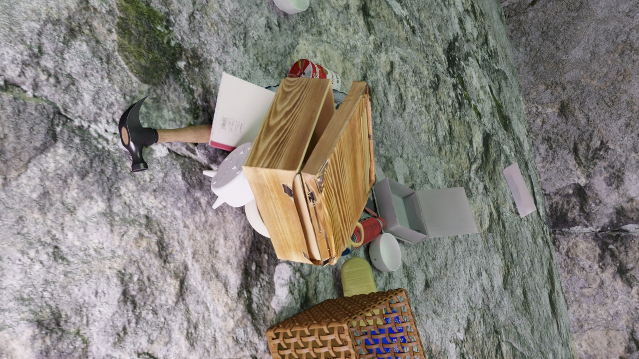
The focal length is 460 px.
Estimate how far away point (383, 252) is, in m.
1.236
